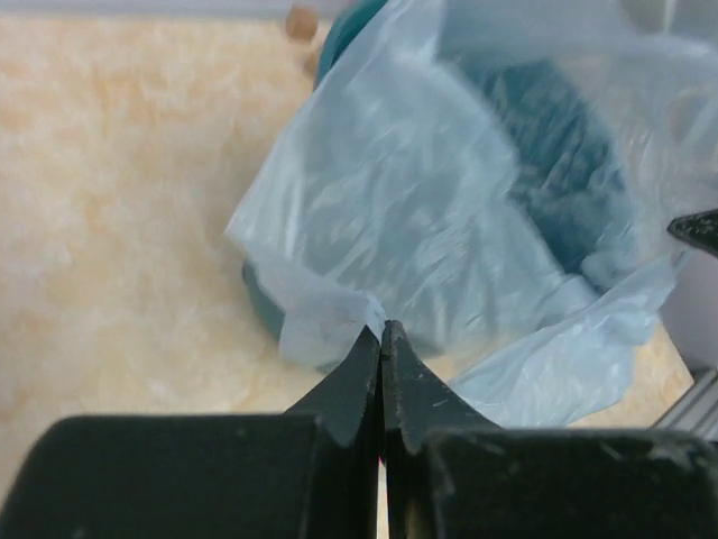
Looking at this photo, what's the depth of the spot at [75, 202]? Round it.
44 cm
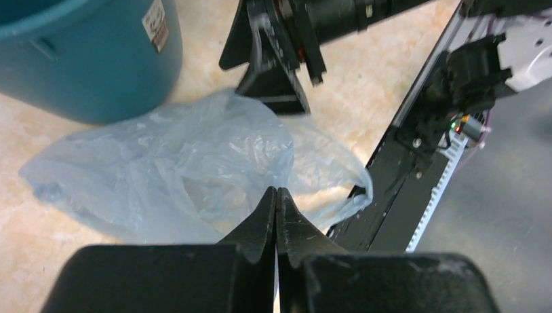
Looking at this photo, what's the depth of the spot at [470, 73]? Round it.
38 cm
